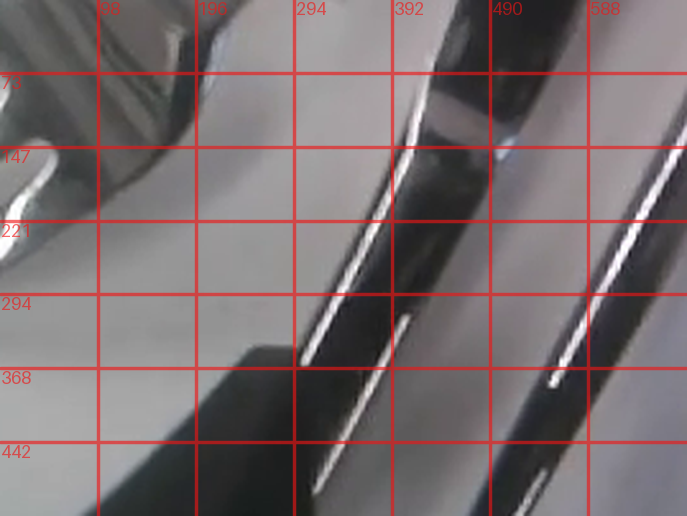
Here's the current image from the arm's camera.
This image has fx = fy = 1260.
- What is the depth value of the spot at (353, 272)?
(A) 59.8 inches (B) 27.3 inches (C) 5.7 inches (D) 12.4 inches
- C
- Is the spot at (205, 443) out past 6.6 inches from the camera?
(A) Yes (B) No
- B
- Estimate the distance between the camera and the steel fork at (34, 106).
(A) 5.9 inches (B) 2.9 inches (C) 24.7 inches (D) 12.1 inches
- A
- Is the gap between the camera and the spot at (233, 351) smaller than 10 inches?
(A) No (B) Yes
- B
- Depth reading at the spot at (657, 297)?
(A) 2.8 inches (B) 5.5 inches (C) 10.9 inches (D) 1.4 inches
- B
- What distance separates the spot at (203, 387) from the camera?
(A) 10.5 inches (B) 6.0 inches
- B
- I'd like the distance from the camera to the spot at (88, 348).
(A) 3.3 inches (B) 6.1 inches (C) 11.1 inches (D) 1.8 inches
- B
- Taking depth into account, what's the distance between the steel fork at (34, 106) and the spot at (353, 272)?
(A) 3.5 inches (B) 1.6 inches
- B
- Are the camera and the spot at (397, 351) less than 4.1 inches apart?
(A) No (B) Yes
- A
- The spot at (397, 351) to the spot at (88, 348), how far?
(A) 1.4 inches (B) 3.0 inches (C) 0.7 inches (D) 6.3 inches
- A
